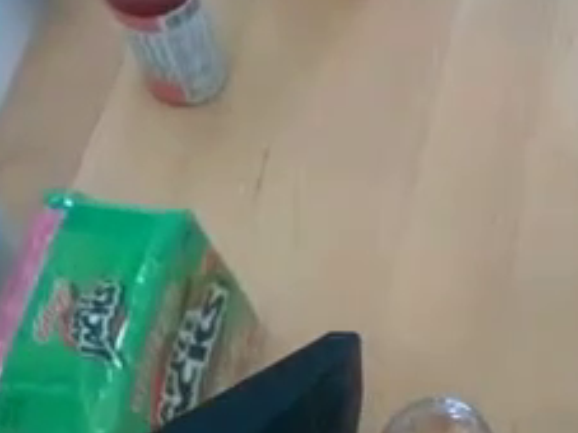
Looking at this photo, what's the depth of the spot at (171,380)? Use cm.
Approx. 25.4cm.
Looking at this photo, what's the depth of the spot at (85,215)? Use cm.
Approx. 23.9cm.
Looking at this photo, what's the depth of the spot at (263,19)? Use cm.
Approx. 40.4cm.
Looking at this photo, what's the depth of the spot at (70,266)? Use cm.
Approx. 23.0cm.
